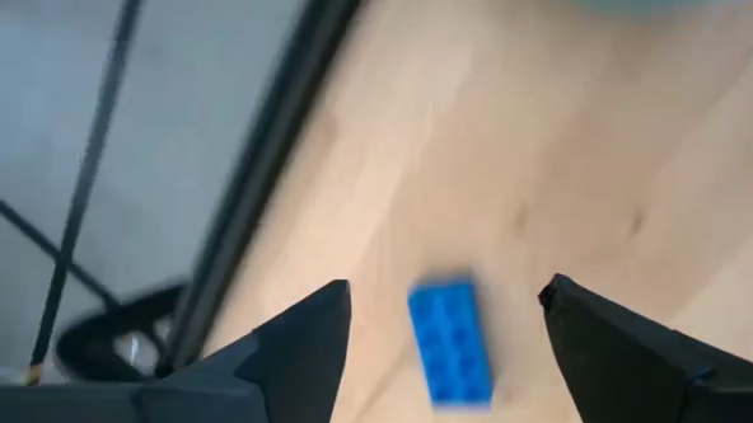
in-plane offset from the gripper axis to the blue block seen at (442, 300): right 0.006m, down 0.049m
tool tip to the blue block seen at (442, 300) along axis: 0.090m
